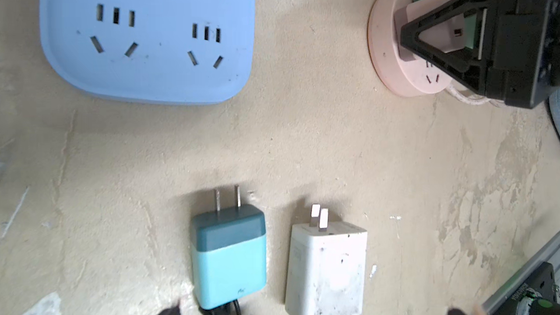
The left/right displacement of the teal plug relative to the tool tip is 2 in left.
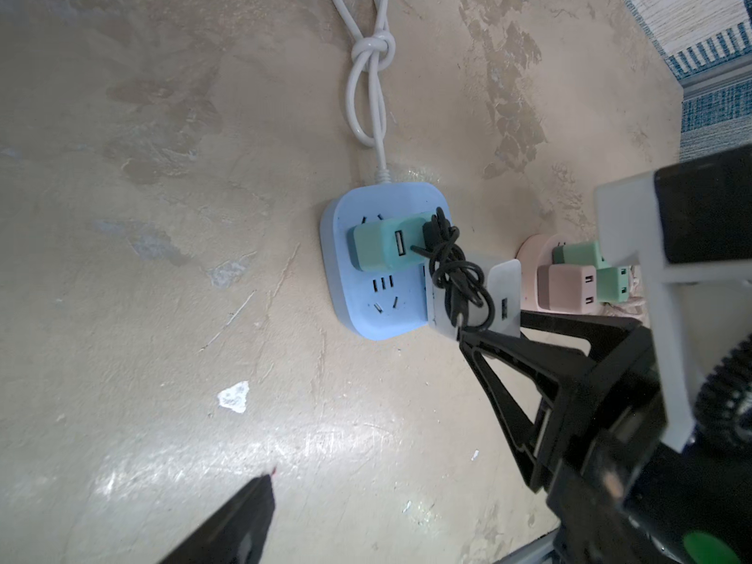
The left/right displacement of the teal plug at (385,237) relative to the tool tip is 1 in left.
